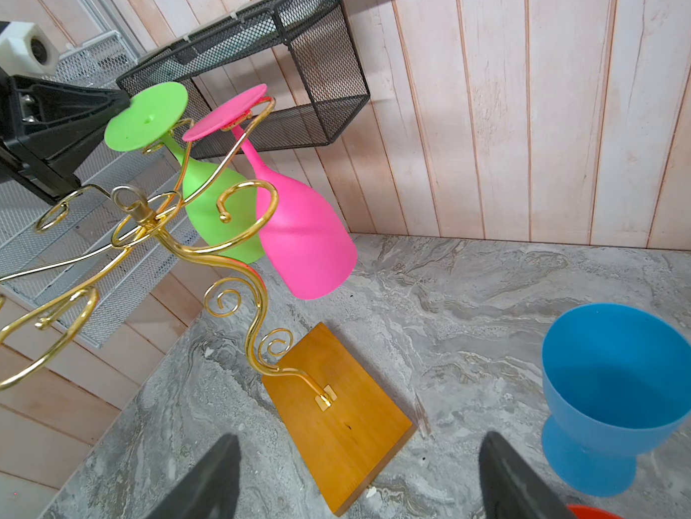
Which is nearer in depth, point (356, 164) or point (333, 437)? Answer in a sentence. Comparing point (356, 164) with point (333, 437), the nearer to the camera is point (333, 437).
Guess how far point (123, 300) is from the lens. (in centimetres) Answer in a sentence. Point (123, 300) sits 54.5 centimetres from the camera.
distance camera point (0, 405)
(in centimetres) Answer in a sentence. Measured from the camera, point (0, 405) is 54.4 centimetres away.
need distance point (681, 470) to point (508, 350)
(in centimetres) Answer in a sentence. Point (508, 350) lies at a distance from point (681, 470) of about 16.8 centimetres.
